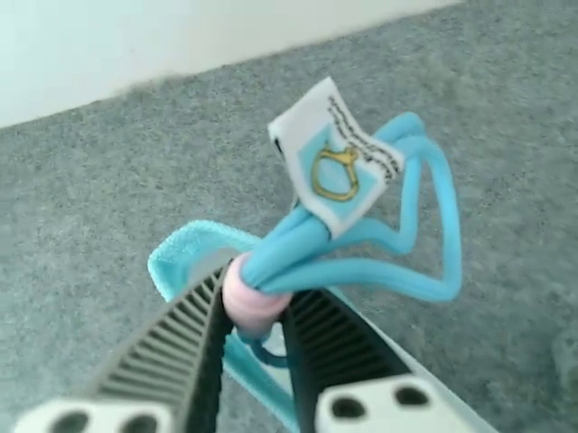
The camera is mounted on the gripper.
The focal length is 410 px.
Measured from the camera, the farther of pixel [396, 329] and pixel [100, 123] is pixel [100, 123].
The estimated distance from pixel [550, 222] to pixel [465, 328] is 100mm.
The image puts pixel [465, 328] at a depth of 277mm.
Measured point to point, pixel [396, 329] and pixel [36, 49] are 350mm apart.
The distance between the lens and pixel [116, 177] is 318mm.
